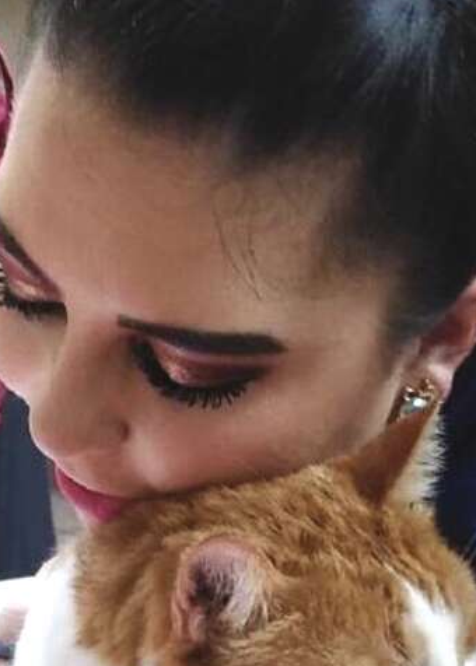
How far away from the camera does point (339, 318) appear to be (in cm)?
67

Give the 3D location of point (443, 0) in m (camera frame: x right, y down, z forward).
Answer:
(0.09, -0.15, 0.64)

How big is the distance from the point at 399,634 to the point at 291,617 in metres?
0.06

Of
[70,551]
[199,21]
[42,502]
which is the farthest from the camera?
[42,502]

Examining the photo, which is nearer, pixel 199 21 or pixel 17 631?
pixel 199 21

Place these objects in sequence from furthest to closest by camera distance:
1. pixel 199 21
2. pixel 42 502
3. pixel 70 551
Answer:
1. pixel 42 502
2. pixel 70 551
3. pixel 199 21

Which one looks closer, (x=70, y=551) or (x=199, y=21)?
(x=199, y=21)

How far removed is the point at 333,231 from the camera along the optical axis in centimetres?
65

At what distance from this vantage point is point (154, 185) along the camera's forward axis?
2.08 feet

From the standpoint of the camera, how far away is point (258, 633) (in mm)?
672

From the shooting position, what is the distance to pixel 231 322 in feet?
2.11

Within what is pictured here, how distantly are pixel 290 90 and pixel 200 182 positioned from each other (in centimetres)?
6

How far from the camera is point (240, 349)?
652mm

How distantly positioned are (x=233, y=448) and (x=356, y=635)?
0.11 m

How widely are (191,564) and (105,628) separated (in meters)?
0.12

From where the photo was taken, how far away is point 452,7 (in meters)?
0.64

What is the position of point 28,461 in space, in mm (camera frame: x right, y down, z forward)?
(-256, 157, 1709)

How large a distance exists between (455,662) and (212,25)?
1.04ft

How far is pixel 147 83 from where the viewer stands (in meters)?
0.64

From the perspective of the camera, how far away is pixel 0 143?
1516 mm

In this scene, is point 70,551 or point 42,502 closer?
point 70,551

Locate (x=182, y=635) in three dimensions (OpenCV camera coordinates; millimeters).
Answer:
(-27, 147, 673)

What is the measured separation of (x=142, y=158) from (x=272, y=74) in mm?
69
